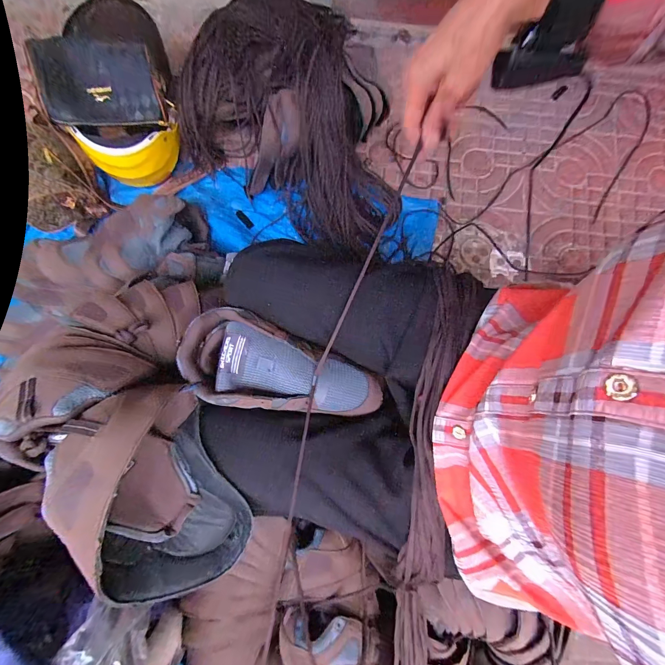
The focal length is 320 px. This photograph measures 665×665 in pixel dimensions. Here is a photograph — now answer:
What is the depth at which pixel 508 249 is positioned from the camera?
0.826m

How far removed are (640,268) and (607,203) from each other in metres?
0.955

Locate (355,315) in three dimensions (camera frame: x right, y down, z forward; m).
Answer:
(0.028, -0.021, 0.396)

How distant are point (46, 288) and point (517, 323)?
82.0cm

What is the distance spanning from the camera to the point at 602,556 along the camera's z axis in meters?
0.143

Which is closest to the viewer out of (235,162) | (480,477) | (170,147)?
(480,477)

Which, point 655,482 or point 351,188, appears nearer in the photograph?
point 655,482

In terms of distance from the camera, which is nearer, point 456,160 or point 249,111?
point 249,111

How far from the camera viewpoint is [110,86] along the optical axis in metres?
0.655

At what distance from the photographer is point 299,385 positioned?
1.190 ft

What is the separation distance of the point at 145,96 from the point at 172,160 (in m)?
0.124

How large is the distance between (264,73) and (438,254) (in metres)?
0.570

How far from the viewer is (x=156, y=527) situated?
338mm

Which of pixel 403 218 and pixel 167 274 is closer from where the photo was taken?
pixel 167 274

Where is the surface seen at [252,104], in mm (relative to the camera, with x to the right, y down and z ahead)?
(-182, -518, 736)

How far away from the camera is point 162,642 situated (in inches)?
20.11

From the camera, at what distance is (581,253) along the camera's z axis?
2.746 feet

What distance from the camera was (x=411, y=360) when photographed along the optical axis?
0.380 metres

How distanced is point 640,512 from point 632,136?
1229 mm

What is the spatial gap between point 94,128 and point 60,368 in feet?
2.056

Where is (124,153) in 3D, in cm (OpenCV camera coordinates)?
(-43.3, -37.2, 67.4)

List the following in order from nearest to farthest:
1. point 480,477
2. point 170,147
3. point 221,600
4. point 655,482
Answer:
point 655,482 → point 480,477 → point 221,600 → point 170,147

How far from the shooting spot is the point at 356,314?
395 millimetres
